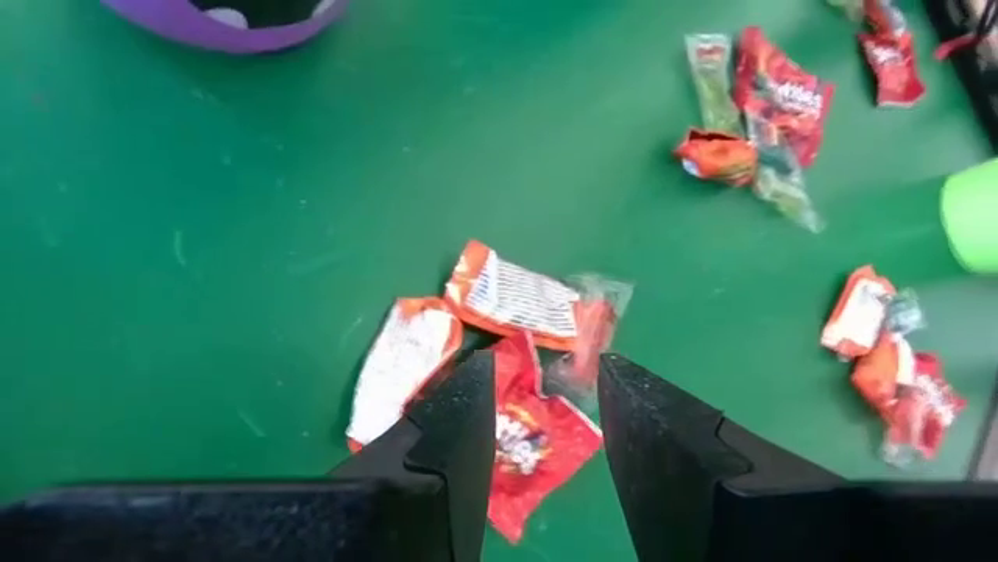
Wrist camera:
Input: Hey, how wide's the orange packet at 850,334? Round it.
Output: Roughly 4 cm.
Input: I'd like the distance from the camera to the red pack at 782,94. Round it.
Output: Roughly 38 cm.
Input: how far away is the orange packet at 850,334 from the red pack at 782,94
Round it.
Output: Roughly 19 cm.
